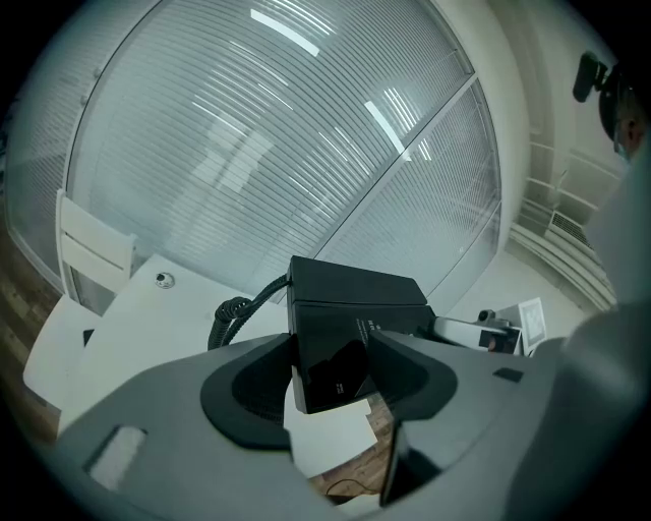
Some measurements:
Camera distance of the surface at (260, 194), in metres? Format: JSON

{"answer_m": 0.428}

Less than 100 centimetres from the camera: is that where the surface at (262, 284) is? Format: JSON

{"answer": true}

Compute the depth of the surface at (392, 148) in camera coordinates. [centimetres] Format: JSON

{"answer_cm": 46.0}

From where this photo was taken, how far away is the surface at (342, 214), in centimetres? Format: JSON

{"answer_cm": 55.1}

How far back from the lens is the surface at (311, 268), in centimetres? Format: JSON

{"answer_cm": 11.8}

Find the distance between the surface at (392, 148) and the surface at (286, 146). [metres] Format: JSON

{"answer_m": 0.372}

